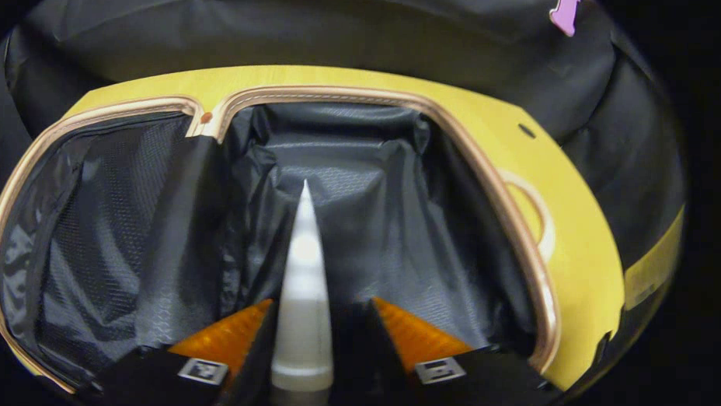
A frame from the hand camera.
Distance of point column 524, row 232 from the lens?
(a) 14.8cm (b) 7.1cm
(a)
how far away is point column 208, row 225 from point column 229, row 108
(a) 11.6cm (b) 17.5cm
(a)
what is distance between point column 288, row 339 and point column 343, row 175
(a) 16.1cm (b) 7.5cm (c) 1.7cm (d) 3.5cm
(a)
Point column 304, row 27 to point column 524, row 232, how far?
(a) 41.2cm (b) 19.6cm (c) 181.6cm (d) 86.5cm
(a)
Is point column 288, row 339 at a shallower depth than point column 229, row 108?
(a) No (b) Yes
(b)
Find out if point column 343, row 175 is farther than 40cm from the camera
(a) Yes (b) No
(b)
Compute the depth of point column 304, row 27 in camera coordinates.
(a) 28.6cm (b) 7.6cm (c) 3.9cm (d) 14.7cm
(a)
